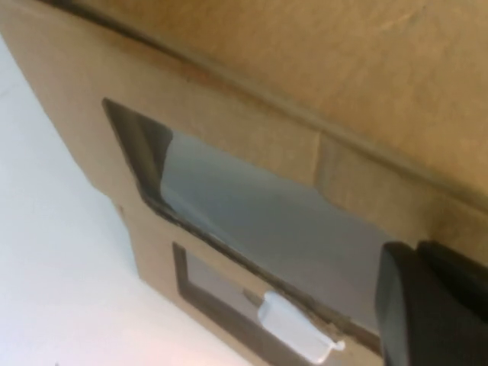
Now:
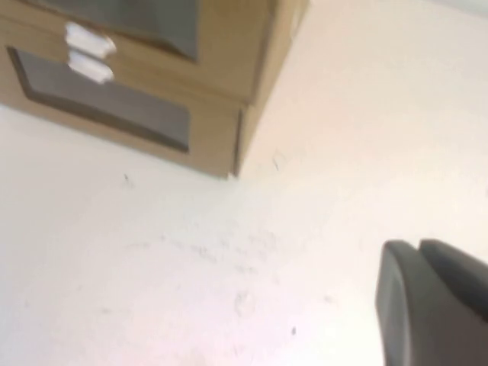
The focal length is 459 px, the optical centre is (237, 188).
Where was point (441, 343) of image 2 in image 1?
on the gripper
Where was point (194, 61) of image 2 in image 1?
out of view
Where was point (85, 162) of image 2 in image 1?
out of view
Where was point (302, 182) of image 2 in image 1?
out of view
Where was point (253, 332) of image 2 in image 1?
out of view
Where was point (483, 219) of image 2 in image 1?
out of view
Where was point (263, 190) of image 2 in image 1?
out of view
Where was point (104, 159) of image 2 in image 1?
out of view
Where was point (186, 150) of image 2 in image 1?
out of view
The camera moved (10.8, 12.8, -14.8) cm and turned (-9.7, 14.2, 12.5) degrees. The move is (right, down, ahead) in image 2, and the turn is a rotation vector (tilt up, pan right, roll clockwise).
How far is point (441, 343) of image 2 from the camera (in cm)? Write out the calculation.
In image 1: it moves with the camera, so can't triangulate
Depth by eye ≈ 4.5 cm
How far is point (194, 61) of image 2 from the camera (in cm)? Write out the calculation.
In image 1: out of view, so can't triangulate
Depth by eye ≈ 36.6 cm
